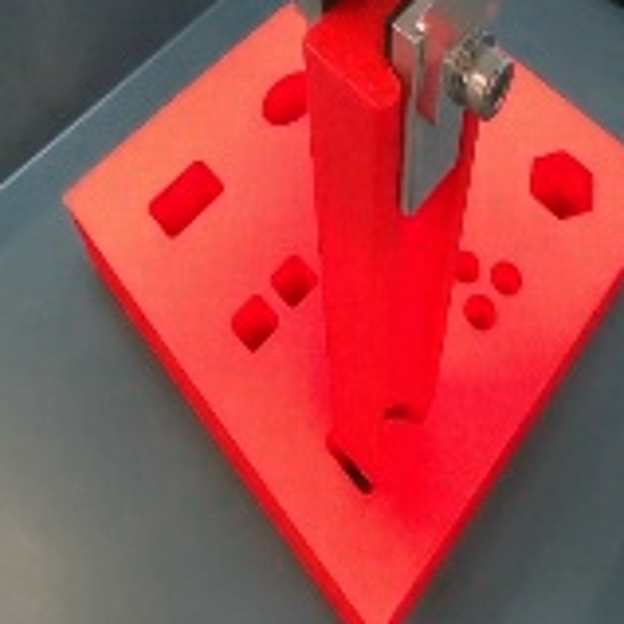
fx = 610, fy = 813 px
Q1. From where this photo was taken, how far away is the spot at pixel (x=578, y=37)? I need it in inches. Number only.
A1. 16.5

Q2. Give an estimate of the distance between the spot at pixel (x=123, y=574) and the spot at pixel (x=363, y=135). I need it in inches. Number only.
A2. 9.0

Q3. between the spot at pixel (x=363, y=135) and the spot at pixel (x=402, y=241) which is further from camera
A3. spot at pixel (x=402, y=241)

